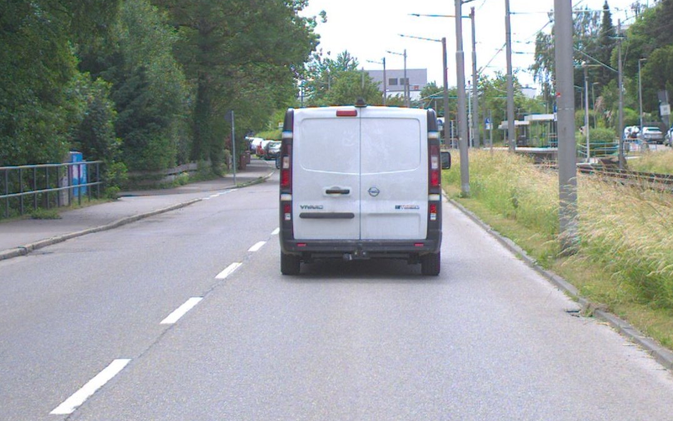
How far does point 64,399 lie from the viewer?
13.0m

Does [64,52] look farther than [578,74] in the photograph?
Yes

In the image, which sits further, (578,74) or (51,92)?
(51,92)

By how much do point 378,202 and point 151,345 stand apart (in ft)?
23.2

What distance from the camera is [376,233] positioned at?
23.3 m

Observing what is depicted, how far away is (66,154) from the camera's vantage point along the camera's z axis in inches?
2113

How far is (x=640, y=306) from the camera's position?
19066 millimetres

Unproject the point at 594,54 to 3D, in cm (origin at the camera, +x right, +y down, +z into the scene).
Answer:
(312, -188, 2581)

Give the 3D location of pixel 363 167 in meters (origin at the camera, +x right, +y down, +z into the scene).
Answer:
(0.30, -0.47, 23.31)

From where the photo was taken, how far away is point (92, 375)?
14411mm

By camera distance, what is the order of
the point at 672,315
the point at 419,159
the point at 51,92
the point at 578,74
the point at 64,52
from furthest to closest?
1. the point at 64,52
2. the point at 51,92
3. the point at 578,74
4. the point at 419,159
5. the point at 672,315

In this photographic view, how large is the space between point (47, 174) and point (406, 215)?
30878mm

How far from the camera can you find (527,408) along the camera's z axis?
40.9ft

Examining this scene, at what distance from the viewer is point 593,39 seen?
2593 centimetres

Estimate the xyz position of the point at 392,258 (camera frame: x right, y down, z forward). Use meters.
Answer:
(0.61, 0.52, 23.34)

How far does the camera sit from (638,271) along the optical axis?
63.6ft

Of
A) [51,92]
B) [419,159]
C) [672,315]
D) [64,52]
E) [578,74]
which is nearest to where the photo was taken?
[672,315]

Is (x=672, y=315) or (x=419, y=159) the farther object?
(x=419, y=159)

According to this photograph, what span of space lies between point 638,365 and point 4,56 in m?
33.8

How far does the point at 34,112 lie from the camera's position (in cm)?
4859

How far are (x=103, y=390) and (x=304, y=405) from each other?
1487mm

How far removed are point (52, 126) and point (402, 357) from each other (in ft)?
126

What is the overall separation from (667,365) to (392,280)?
922cm
